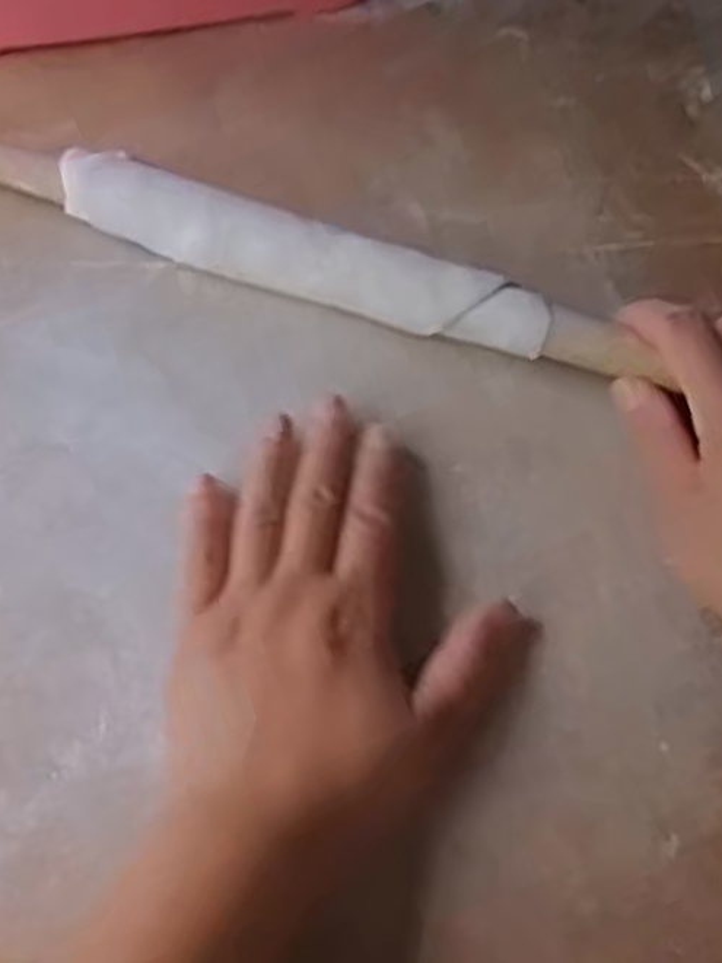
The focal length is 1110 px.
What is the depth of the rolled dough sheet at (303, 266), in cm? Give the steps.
Endpoints: (60, 178), (547, 336)
Physical size ≈ 20.4 cm
Size in the image = √((547 − 60)² + (336 − 178)²) = 512 px
Depth = focal length × physical size / size in the image = 1110 × 20.4 / 512 = 44.2 cm
